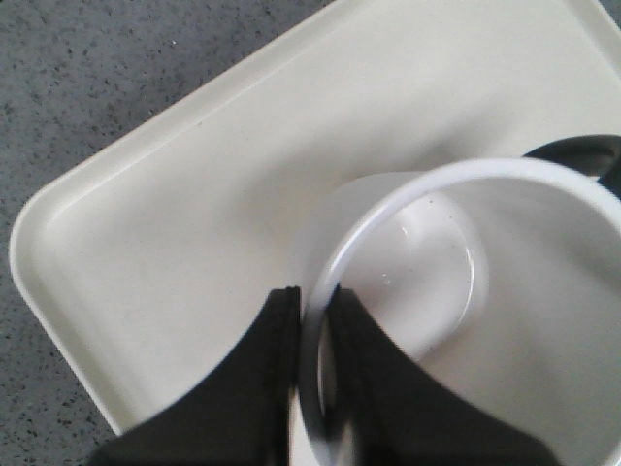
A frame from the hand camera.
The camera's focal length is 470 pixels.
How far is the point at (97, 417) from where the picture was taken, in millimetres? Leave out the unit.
217
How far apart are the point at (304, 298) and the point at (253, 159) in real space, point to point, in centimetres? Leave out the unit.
12.6
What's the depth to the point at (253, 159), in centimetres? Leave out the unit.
23.2
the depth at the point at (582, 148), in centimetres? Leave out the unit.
17.4
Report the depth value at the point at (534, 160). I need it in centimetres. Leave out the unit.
10.9
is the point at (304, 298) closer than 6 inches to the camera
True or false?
True.
